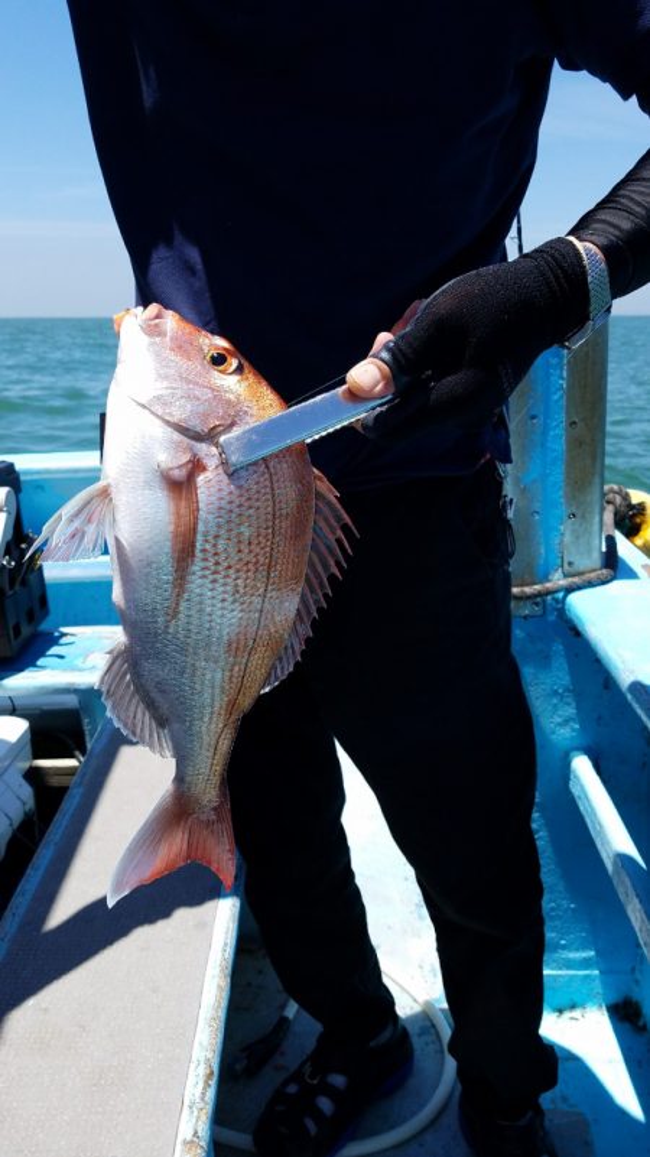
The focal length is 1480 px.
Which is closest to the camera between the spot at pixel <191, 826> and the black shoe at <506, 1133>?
the spot at pixel <191, 826>

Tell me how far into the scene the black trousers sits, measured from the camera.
It's 182 cm away.

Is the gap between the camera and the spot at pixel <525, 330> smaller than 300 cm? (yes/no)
Yes

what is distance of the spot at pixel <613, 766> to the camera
It's roughly 232 cm from the lens.

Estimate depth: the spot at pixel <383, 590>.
Estimated at 177 cm.

